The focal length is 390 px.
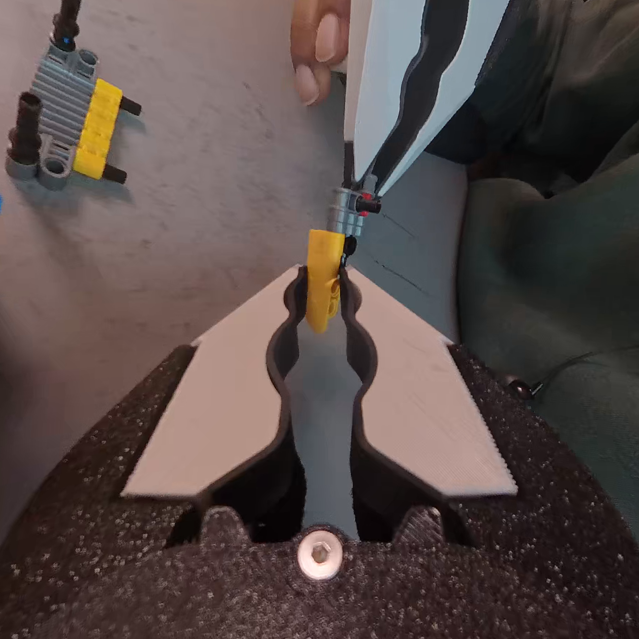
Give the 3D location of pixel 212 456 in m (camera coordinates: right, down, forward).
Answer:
(-0.019, 0.024, 0.071)

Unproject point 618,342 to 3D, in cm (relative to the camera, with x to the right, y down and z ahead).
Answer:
(16.0, 1.2, 20.3)

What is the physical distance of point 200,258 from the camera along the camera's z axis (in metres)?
0.15

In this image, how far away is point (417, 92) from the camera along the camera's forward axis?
0.15 m

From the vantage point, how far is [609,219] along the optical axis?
0.23 m

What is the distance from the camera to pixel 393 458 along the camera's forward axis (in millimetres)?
70

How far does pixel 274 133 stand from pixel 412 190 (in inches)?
4.53

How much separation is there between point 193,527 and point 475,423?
5.4 cm

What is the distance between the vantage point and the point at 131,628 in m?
0.05

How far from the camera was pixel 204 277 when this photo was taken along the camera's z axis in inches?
5.89

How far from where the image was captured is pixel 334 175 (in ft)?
0.72

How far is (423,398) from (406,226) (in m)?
0.19

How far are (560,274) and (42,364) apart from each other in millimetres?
265

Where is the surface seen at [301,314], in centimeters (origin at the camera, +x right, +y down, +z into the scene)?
(-0.6, -0.2, 13.2)

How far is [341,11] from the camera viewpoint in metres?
0.14

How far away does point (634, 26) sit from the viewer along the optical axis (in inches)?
11.52

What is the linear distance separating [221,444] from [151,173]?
11.8cm

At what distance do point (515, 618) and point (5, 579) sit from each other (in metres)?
0.07
